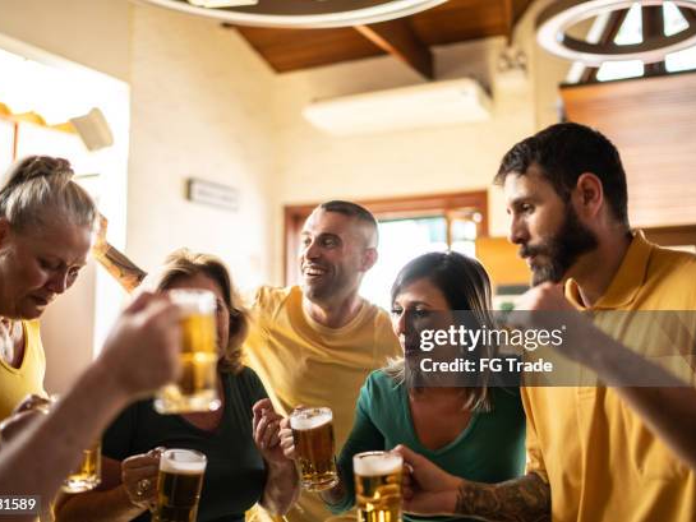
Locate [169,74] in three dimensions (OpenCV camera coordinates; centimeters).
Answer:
(-55, -57, 220)

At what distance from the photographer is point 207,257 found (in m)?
1.44

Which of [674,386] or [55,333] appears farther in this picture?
[55,333]

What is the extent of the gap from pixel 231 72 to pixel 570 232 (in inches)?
76.7

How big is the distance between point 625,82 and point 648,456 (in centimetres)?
72

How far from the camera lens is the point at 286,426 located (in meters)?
1.20

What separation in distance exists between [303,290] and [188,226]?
1103 millimetres

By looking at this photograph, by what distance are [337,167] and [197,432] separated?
97.8 inches

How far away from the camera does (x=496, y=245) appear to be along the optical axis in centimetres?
291

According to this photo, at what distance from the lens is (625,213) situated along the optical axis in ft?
4.08

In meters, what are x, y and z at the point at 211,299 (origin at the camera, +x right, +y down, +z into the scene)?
(-0.14, 0.04, 0.74)

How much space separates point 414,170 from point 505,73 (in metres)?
0.88

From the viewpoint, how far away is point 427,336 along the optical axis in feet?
4.36

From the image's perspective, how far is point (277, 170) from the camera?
3135 mm

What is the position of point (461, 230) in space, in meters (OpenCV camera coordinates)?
(0.37, -0.10, 2.37)

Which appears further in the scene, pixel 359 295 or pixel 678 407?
pixel 359 295

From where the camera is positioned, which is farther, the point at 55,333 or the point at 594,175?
the point at 55,333

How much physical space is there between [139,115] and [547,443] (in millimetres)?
1739

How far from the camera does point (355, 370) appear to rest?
168cm

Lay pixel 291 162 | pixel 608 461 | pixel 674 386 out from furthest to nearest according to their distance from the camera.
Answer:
pixel 291 162, pixel 608 461, pixel 674 386

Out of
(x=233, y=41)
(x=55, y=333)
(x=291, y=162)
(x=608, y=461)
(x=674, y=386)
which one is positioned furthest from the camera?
(x=291, y=162)

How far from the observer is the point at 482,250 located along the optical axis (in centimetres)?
295

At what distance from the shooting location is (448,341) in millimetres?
1344
